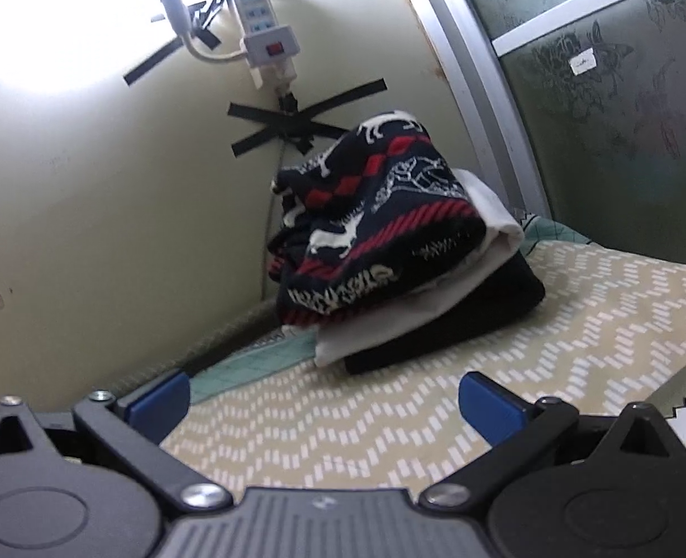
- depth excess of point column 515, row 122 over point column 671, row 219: 15.1 cm
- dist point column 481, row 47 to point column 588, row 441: 53.3 cm
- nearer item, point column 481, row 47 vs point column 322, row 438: Point column 322, row 438
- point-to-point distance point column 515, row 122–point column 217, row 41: 41.2 cm
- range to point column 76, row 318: 47.9 cm
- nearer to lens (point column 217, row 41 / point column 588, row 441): Point column 588, row 441
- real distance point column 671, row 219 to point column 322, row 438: 40.4 cm
